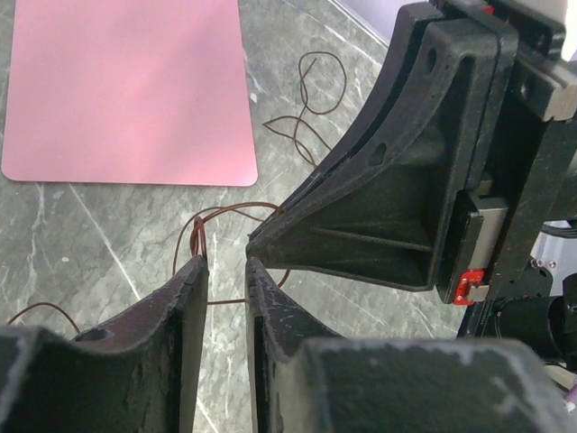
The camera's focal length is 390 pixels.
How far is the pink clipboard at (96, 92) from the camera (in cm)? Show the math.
Actual size: about 21.8 cm
Edges: (8, 92), (246, 92)
Apparent size = 246 - 8 = 238 px
Distance from the camera = focal length * actual size / apparent size = 390 * 21.8 / 238 = 35.7 cm
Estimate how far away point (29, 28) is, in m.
0.35
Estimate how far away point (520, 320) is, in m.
0.38
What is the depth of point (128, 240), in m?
0.33
